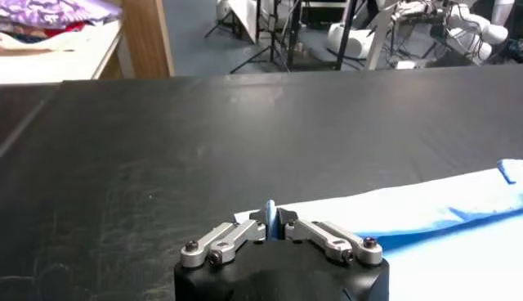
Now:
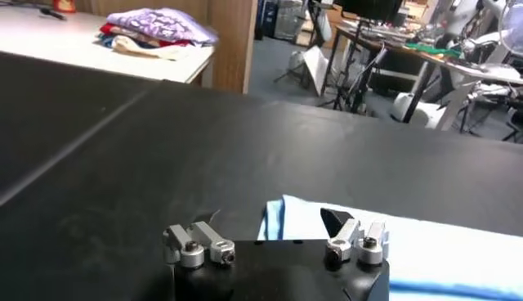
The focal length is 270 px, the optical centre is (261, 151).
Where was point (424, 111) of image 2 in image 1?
[356, 39]
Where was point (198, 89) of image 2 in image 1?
[109, 82]
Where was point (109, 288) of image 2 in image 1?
out of view
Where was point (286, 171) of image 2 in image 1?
[222, 160]
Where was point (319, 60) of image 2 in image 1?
[247, 4]
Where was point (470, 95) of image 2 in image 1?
[393, 16]
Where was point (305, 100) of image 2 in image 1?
[241, 51]
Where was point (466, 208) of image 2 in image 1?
[395, 150]
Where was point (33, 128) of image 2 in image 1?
out of view
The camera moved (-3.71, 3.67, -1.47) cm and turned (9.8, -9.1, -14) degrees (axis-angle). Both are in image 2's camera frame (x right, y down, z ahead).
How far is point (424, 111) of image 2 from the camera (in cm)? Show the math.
Same point in image 1: (356, 39)
Lens distortion: small
With the camera's turn undone = (356, 39) rotated by (-9.8, 9.1, 14) degrees = (421, 115)
Disparity in y = 115 - 111 = 4 px, too small to triangulate
Estimated depth ≈ 248.8 cm
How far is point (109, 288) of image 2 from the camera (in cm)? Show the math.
Same point in image 1: out of view, so can't triangulate
Estimated depth ≈ 19.0 cm
